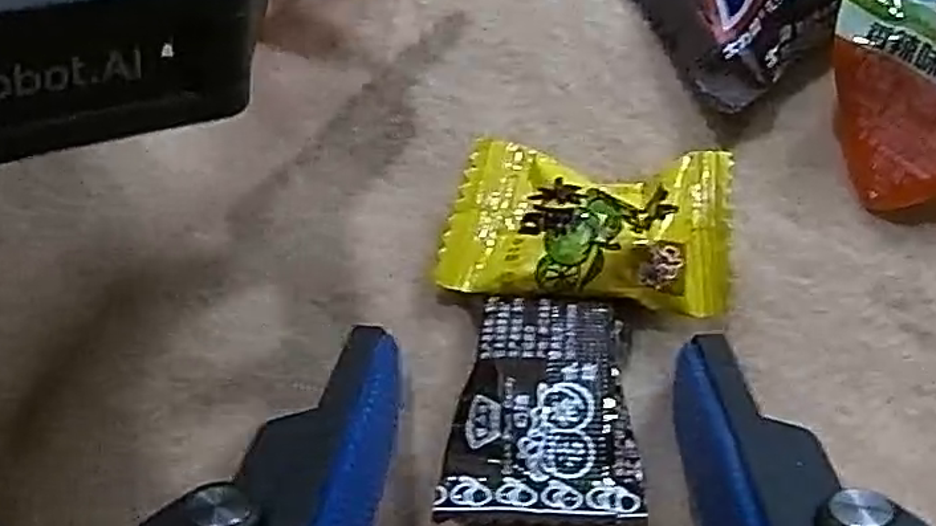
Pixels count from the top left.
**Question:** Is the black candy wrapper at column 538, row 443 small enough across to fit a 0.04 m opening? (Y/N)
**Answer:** Y

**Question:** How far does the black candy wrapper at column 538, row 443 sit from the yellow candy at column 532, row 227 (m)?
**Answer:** Estimated: 0.037 m.

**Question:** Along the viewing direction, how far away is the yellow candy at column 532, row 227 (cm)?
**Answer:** 13.1 cm from the camera.

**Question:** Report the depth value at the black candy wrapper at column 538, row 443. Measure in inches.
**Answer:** About 4.2 in.

